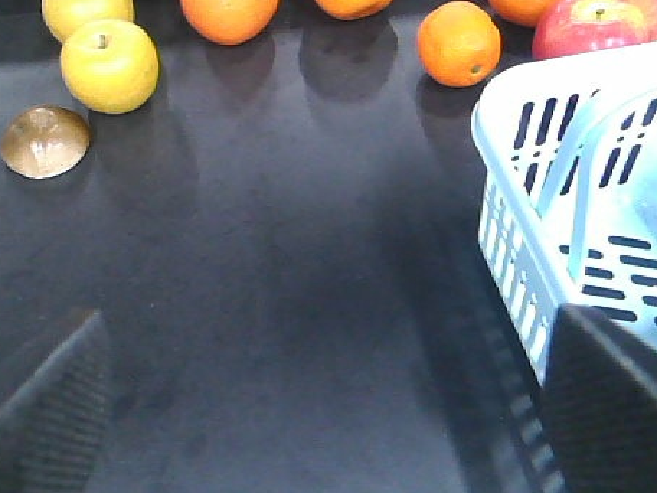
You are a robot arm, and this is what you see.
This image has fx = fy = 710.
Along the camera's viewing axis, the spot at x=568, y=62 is 45.2 cm out.
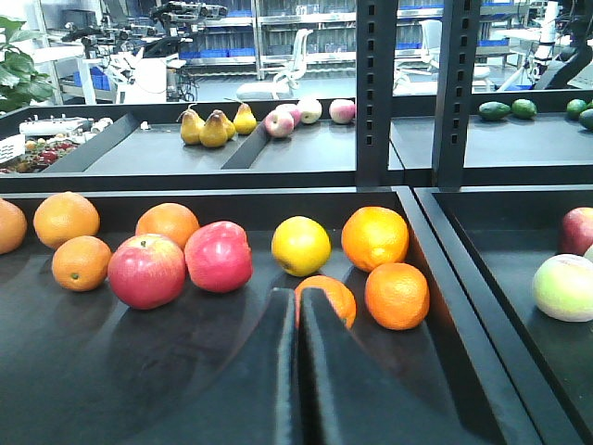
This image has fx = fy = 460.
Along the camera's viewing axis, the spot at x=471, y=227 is 74.8 cm out.
